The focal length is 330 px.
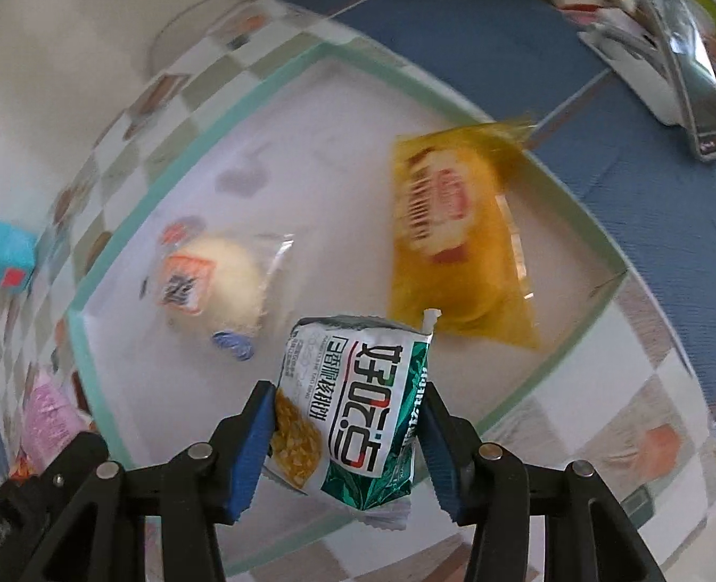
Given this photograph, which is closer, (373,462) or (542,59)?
(373,462)

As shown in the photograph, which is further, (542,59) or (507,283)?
(542,59)

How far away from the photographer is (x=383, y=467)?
0.285 feet

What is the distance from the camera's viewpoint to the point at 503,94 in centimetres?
17.1

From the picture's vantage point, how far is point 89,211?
0.851 ft

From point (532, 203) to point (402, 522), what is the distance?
0.15 m

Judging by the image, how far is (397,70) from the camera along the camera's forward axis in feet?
0.52

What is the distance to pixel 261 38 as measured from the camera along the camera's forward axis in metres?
0.25

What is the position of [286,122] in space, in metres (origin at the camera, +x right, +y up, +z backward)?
(-0.048, 0.118, -0.203)

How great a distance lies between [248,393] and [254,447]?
8.9 cm

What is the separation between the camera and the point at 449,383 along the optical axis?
0.470 feet

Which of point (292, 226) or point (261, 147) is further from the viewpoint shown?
point (261, 147)

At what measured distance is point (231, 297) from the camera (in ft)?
0.43

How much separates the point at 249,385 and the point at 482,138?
16.6cm

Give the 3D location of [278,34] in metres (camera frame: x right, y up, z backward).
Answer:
(-0.073, 0.252, -0.241)

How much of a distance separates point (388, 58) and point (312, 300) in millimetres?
186

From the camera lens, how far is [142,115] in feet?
0.89

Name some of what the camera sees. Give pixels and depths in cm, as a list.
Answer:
- yellow packet [451, 236]: 11.3 cm
- wrapped round bun [217, 283]: 13.2 cm
